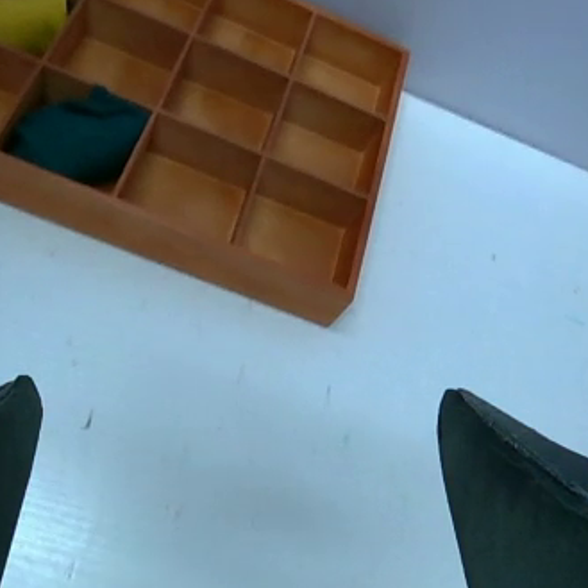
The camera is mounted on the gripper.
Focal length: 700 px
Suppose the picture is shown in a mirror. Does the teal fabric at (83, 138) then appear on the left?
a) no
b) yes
a
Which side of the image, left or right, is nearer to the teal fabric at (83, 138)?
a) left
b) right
a
